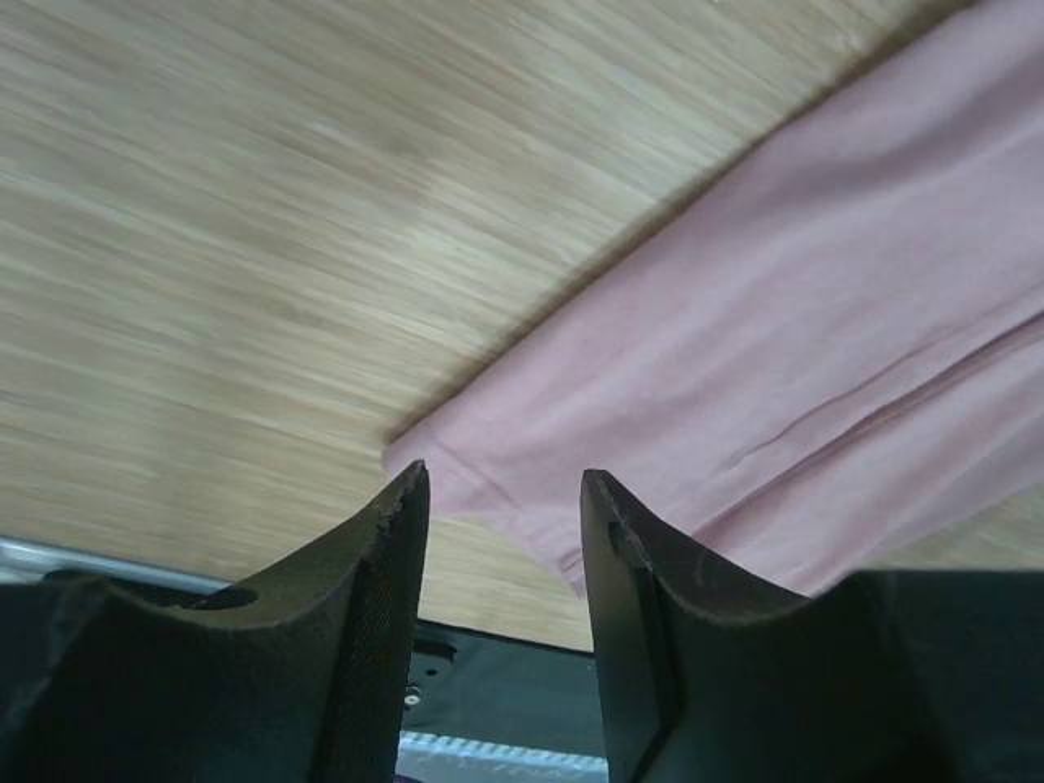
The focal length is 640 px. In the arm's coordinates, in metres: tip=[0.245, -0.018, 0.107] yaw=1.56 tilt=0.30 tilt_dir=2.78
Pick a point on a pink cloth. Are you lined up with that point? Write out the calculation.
Pink cloth: at (806, 374)
Where the gripper would land: (482, 299)
Error right in the image ≈ 0.131 m
Error up in the image ≈ -0.039 m
Image right, in the arm's axes = (cos(yaw), sin(yaw)) = (cos(1.56), sin(1.56)) = (0.011, 1.000)
Image up, in the arm's axes = (-sin(yaw), cos(yaw)) = (-1.000, 0.011)
Move = error right × image right + error up × image up = 0.131 × (0.011, 1.000) + (-0.039) × (-1.000, 0.011) = (0.040, 0.131) m
Goal = tip + move = (0.245, -0.018) + (0.040, 0.131) = (0.285, 0.113) m
Distance to move = √(0.040² + 0.131²) = 0.137 m
Lined up (within 0.02 m)? 0.137 ≥ 0.02, so no
